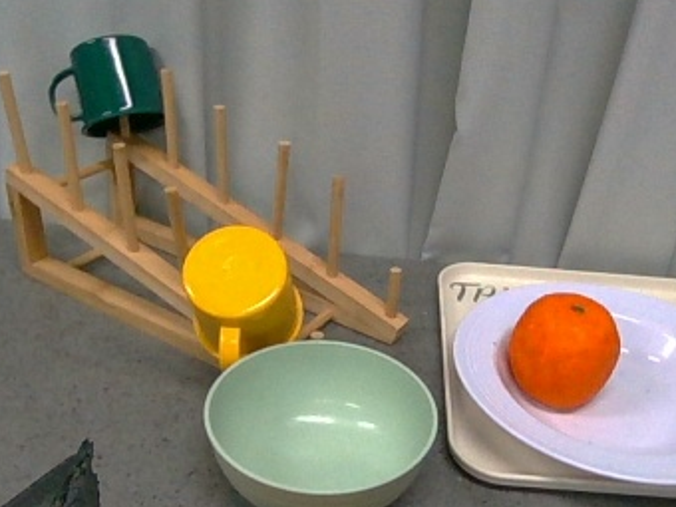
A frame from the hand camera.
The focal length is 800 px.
<question>Does the orange at x=563, y=342 fit in 20 centimeters of space side to side? True or false?</question>
<answer>true</answer>
